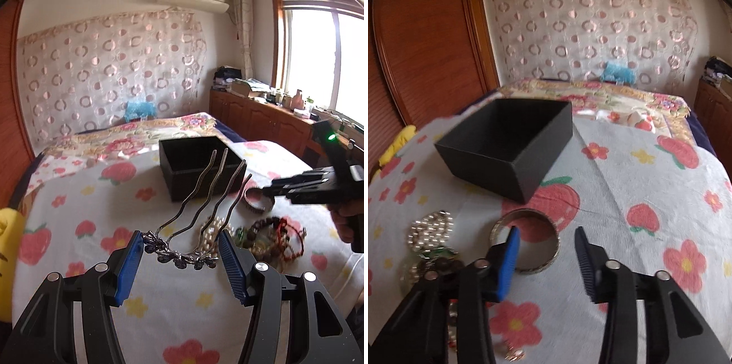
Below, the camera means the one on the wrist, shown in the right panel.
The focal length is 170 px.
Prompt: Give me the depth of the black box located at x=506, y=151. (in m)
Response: It's roughly 0.231 metres from the lens.

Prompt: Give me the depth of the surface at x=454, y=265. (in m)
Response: It's roughly 0.116 metres from the lens.

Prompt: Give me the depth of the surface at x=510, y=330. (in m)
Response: It's roughly 0.092 metres from the lens.

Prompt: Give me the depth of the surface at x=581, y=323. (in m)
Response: It's roughly 0.093 metres from the lens.

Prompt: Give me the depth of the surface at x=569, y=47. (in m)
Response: It's roughly 1.454 metres from the lens.

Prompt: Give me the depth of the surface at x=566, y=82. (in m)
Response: It's roughly 1.191 metres from the lens.

